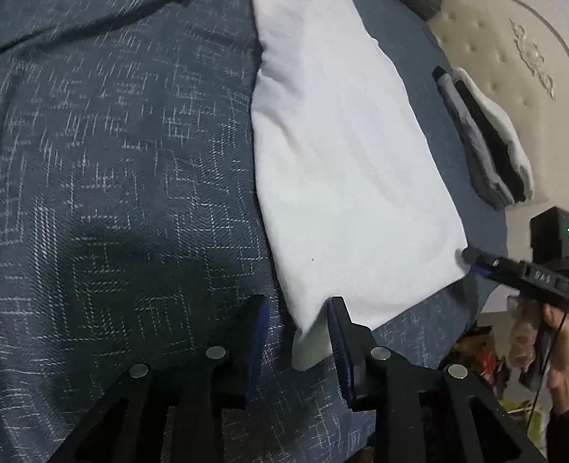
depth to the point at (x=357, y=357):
8cm
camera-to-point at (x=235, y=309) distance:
12cm
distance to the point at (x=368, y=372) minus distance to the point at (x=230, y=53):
-8cm
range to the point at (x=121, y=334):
9cm
